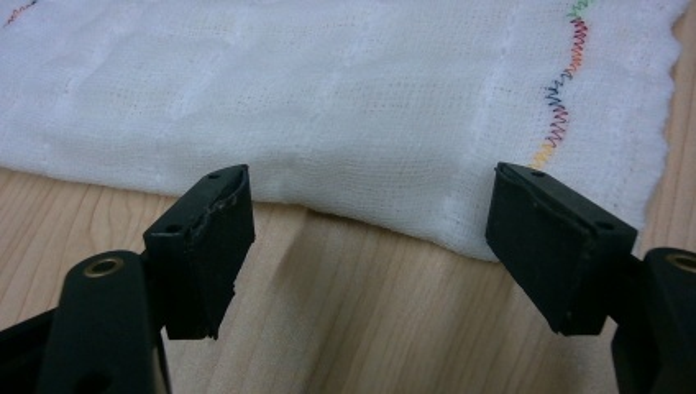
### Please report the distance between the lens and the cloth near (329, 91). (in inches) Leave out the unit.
4.4

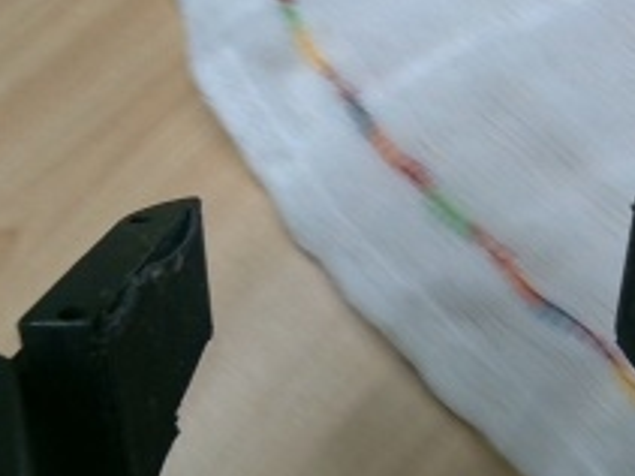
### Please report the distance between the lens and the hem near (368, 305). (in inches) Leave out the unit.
5.5

